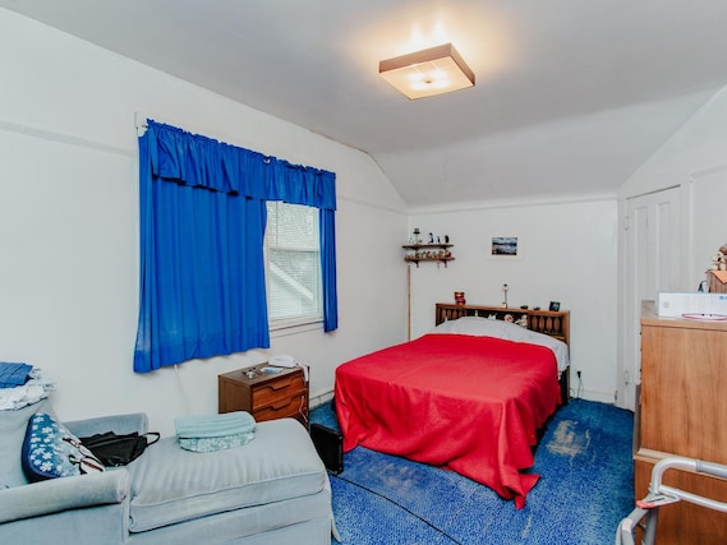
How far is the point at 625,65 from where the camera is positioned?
8.20 ft

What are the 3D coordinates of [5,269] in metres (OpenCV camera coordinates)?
(-1.83, -0.01, 2.08)

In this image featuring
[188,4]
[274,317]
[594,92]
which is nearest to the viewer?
[188,4]

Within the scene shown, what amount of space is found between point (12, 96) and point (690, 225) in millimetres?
4423

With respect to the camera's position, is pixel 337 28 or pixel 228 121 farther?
pixel 228 121

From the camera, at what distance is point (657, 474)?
4.12 ft

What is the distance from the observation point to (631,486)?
247 centimetres

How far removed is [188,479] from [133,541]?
27 centimetres

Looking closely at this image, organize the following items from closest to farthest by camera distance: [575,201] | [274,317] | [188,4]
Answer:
[188,4], [274,317], [575,201]

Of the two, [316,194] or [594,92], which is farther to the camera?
[316,194]

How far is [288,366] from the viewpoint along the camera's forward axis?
10.3 feet

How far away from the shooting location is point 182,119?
111 inches

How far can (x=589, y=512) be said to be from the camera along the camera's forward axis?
2229 millimetres

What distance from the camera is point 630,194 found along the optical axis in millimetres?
3751

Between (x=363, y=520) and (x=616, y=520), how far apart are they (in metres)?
1.35

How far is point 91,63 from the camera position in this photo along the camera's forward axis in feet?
7.78

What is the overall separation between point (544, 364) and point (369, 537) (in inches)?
80.2

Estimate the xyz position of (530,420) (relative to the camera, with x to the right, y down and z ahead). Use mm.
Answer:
(1130, 999, 2720)

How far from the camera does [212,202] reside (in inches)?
116

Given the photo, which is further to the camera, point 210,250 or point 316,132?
point 316,132

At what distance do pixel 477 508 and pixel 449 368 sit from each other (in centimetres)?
108

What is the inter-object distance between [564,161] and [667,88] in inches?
43.5

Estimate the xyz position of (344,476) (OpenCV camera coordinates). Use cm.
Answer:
(-12, 133, 263)
